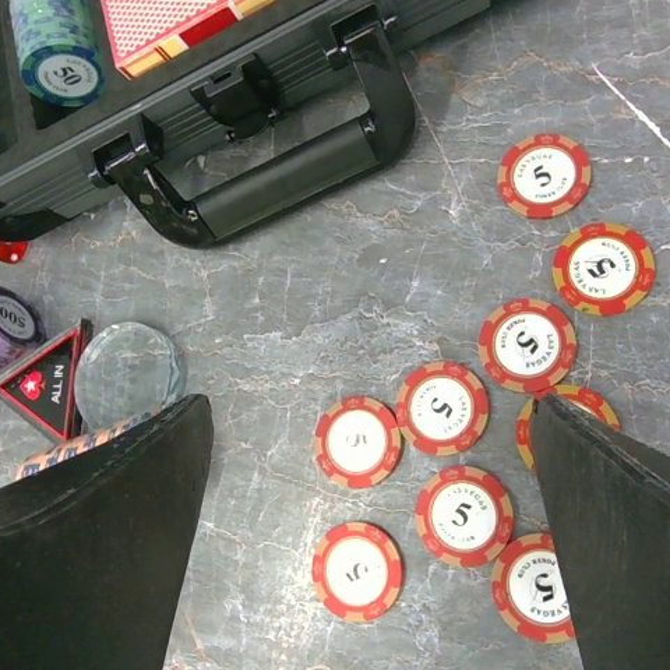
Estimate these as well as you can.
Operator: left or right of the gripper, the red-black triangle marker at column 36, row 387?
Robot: left
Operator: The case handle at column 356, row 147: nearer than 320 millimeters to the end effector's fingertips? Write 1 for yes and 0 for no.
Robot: 1
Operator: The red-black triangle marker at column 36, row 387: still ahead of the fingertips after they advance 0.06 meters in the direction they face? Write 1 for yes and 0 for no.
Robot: 1
